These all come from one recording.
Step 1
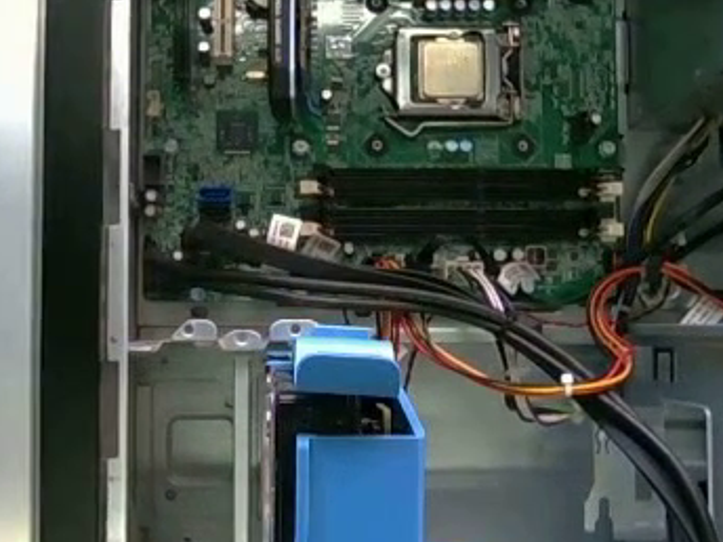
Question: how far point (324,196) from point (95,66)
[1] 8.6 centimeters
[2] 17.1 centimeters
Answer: [2] 17.1 centimeters

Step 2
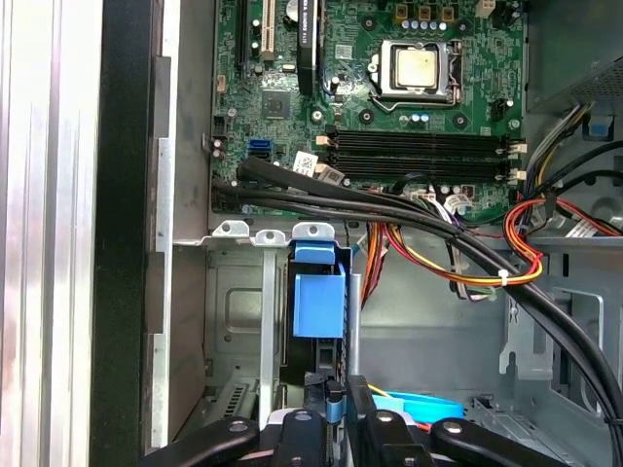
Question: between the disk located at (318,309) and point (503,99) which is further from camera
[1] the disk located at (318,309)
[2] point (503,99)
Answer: [2] point (503,99)

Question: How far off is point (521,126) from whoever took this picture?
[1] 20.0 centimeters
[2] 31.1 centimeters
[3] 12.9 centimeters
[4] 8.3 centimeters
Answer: [2] 31.1 centimeters

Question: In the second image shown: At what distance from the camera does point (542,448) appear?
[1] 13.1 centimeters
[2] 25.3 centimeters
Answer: [2] 25.3 centimeters

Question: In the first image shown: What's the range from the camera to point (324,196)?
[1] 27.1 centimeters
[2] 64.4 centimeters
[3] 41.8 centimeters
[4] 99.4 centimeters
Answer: [3] 41.8 centimeters

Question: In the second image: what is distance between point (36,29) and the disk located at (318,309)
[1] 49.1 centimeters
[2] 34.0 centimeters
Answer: [2] 34.0 centimeters

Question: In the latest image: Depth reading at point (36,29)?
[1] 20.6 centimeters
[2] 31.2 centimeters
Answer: [2] 31.2 centimeters

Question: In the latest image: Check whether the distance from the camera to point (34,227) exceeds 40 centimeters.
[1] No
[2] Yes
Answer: [1] No

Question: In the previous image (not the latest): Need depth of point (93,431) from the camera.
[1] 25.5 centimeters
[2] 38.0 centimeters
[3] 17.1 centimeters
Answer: [1] 25.5 centimeters

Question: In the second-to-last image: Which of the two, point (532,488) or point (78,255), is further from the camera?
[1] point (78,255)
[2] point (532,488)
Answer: [2] point (532,488)

